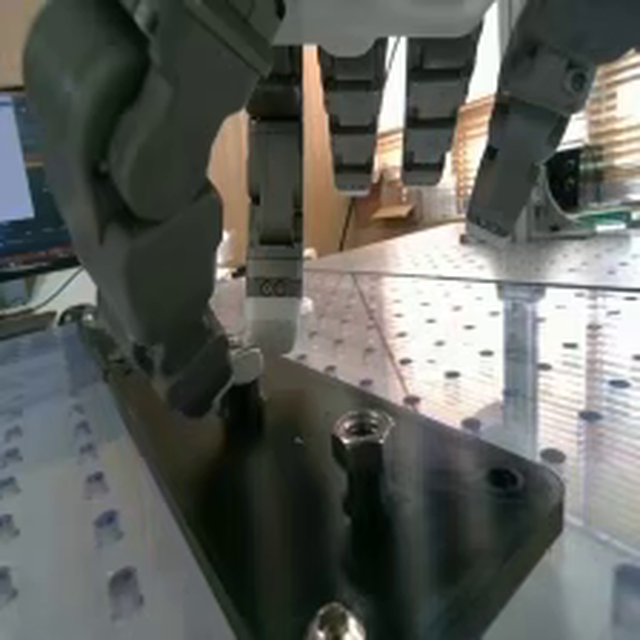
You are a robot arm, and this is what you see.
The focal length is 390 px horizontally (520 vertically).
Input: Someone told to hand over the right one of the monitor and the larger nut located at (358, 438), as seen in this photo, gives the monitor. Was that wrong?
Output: yes
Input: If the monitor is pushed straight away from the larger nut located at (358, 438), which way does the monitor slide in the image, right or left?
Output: left
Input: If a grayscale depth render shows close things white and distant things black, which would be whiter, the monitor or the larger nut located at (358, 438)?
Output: the larger nut
